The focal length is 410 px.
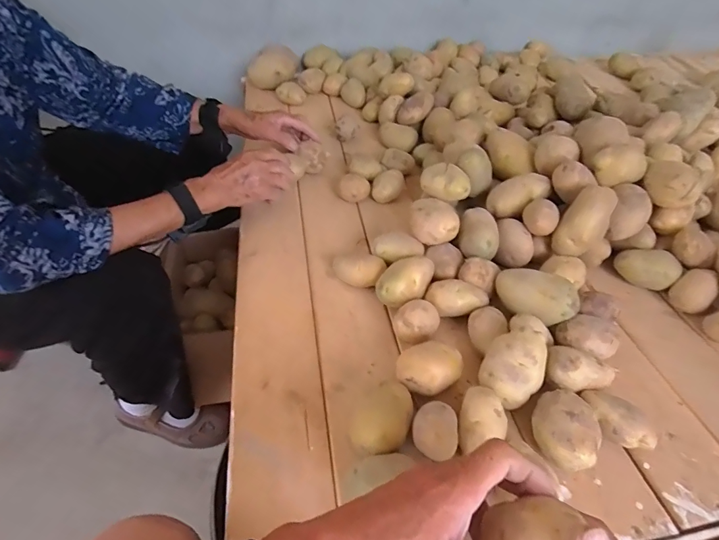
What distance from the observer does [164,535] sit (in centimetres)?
31.9

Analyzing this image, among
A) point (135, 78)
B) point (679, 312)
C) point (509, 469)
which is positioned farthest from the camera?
point (135, 78)

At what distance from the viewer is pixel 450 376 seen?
1.428 feet

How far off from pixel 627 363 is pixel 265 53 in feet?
3.112

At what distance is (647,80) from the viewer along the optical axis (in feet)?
3.290

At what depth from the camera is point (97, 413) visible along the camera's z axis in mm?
863

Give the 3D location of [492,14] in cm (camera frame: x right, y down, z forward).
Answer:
(34.7, -66.7, 105.7)

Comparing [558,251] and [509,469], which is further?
[558,251]

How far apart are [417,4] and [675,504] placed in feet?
3.667

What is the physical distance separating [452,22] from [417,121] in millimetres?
454

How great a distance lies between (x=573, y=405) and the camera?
404mm

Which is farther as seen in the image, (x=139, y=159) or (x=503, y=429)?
(x=139, y=159)

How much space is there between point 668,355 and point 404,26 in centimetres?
96.7

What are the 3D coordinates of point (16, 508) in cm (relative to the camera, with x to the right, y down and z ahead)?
(-65.0, 45.2, 76.9)

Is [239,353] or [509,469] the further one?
[239,353]

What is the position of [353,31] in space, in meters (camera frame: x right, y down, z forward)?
(-0.016, -0.621, 1.056)

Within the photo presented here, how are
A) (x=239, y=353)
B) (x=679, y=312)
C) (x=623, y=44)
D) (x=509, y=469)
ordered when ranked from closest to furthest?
1. (x=509, y=469)
2. (x=239, y=353)
3. (x=679, y=312)
4. (x=623, y=44)

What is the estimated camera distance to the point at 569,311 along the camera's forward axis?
1.580 ft

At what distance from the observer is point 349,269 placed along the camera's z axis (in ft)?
1.792

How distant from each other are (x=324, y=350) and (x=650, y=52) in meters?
1.351

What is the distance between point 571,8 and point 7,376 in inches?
64.11

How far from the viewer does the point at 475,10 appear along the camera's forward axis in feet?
3.440

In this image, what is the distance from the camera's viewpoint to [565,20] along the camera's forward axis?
107.4 centimetres
